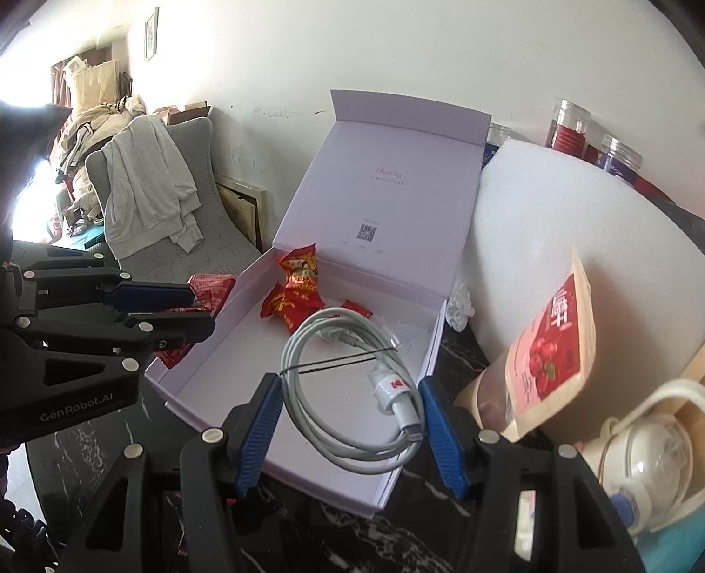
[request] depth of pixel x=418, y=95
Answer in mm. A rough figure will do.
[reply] 432 mm or so.
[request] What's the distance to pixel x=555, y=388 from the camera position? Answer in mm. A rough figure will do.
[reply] The depth is 123 mm.
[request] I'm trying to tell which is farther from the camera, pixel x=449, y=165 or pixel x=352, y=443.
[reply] Pixel x=449, y=165.
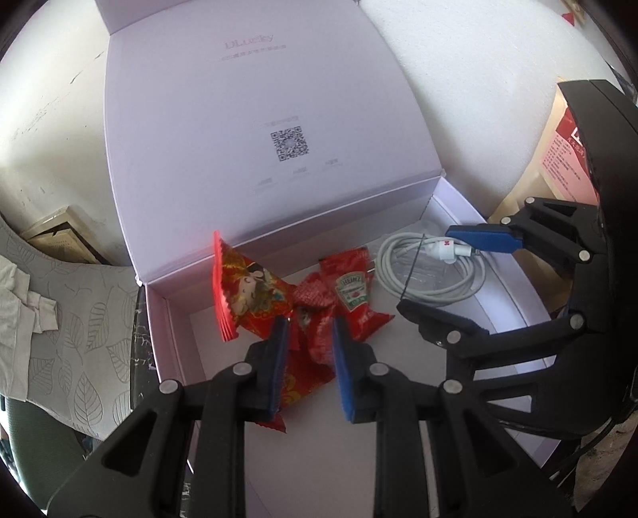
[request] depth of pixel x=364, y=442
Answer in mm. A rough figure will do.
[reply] 120 mm or so.
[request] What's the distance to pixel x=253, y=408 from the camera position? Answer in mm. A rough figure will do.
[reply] The depth is 64 mm.
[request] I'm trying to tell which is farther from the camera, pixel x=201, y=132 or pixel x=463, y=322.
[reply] Pixel x=201, y=132.
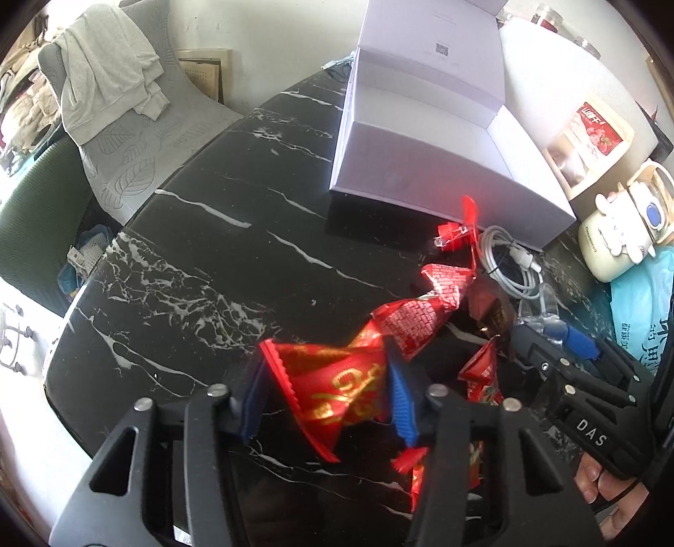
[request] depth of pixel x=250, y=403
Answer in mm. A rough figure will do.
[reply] 73 mm or so.
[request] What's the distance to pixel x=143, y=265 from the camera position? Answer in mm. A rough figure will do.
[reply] The depth is 133 mm.
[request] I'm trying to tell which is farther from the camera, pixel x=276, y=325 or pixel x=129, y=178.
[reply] Pixel x=129, y=178.
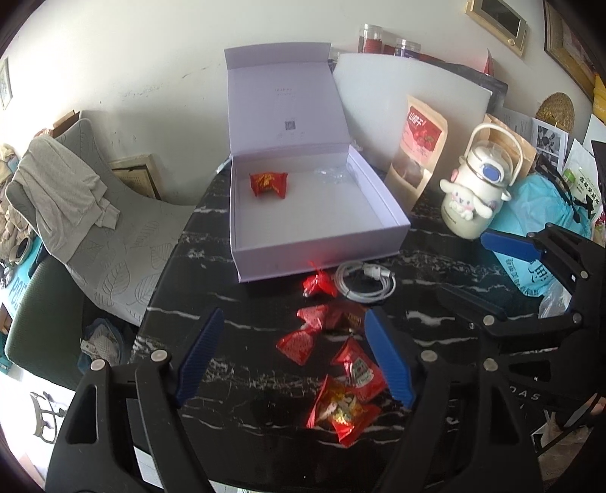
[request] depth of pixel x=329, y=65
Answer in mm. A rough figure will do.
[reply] 406 mm or so.
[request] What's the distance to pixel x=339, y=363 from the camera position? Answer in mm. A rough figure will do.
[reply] The depth is 217 mm.
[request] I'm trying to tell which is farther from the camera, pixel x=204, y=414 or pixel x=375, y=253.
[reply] Pixel x=375, y=253.
